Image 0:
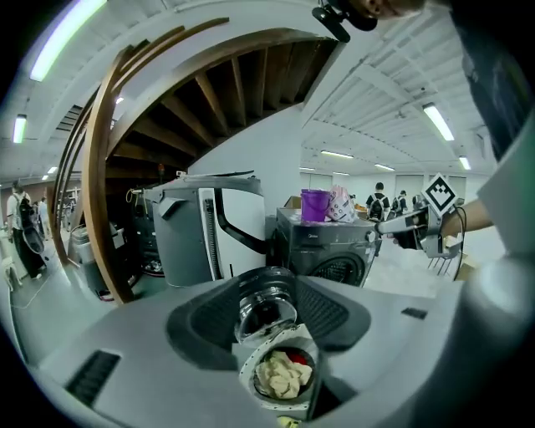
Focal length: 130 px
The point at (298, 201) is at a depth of 1.50 m.
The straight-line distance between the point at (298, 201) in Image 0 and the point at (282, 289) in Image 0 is 1.16 m.
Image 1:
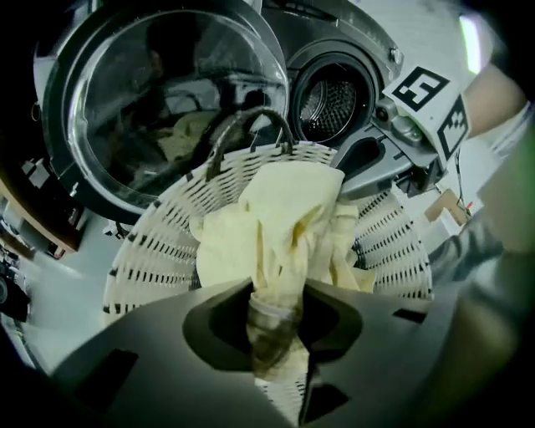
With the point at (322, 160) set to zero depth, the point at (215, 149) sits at -0.11 m.
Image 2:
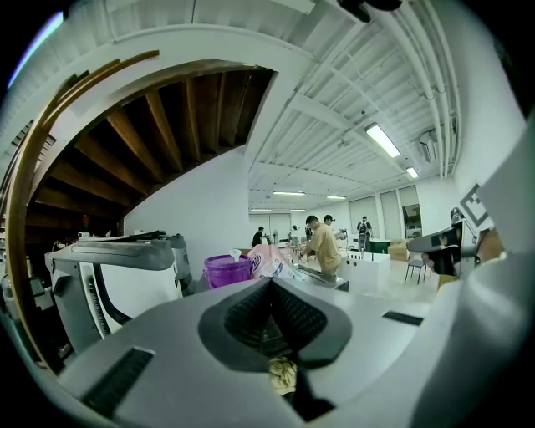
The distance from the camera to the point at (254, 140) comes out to 1.61 m.
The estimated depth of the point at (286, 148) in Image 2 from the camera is 2.21 m.
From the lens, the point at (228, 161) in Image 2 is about 1.79 m away.
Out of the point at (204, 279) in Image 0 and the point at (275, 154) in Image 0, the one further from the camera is the point at (275, 154) in Image 0.
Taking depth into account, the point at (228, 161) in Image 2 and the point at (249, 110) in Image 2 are 0.80 m apart.
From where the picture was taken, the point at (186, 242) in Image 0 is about 0.59 m away.
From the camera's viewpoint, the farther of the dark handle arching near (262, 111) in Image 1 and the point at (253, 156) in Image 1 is the point at (253, 156) in Image 1.
